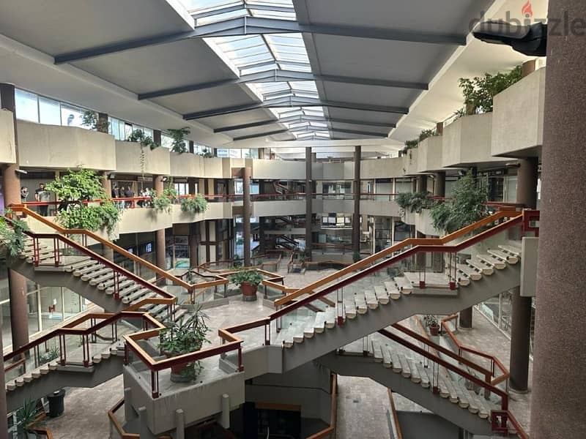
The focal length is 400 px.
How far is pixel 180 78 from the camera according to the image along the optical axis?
1470 centimetres

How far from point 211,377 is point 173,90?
39.3ft

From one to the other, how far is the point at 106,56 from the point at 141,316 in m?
8.09

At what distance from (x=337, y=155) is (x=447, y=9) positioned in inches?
1105

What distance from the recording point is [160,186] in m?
19.0

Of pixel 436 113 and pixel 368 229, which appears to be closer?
pixel 436 113

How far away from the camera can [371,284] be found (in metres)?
8.34

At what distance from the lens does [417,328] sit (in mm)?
13867

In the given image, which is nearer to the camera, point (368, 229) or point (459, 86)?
point (459, 86)

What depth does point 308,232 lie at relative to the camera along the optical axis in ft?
88.3

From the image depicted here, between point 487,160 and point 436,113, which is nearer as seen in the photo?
point 487,160

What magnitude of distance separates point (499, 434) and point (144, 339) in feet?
24.4

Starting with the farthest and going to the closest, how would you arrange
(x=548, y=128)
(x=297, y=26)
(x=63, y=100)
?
(x=63, y=100)
(x=297, y=26)
(x=548, y=128)

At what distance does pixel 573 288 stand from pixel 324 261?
69.1 ft

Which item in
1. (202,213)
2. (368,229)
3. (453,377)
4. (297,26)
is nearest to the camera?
(453,377)

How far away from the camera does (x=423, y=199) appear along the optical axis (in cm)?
1605

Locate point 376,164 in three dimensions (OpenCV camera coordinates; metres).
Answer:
(5.46, -3.60, 25.86)

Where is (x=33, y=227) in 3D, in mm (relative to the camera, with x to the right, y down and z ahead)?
(-7089, 210, 10844)

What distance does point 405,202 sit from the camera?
57.6 ft

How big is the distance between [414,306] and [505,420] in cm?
308

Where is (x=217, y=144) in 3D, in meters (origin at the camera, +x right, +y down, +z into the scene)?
(-5.05, -5.05, 26.73)

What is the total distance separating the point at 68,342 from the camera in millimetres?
8922

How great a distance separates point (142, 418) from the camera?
680cm
